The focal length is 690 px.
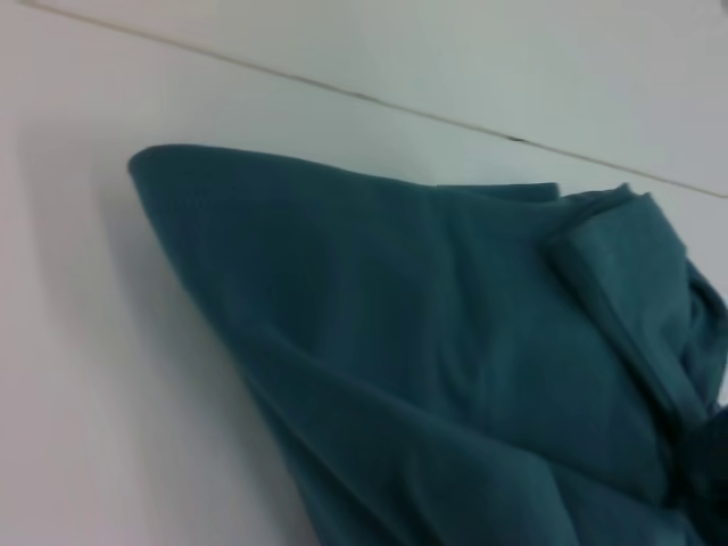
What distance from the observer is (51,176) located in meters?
0.22

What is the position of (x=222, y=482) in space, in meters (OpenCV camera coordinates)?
(-0.039, 0.059, 0.201)

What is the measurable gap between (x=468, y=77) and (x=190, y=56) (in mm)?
171

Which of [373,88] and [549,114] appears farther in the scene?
[549,114]

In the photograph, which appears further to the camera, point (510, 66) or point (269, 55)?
point (510, 66)

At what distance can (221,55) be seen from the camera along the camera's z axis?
28.4 centimetres

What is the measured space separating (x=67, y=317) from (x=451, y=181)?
0.19m

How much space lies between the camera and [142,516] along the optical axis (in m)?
0.18

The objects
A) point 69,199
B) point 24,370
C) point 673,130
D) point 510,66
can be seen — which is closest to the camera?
point 24,370

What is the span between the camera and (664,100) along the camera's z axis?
535 mm

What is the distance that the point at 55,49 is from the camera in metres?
0.24

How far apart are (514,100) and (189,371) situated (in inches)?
10.71

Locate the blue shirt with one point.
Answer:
(432, 354)

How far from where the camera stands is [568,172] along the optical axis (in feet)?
1.31

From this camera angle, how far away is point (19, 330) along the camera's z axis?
18.9cm

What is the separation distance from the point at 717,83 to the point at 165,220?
579 mm

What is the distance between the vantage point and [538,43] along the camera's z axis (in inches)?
17.90

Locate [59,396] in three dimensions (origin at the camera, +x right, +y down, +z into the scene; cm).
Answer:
(-7.9, 3.2, 18.7)
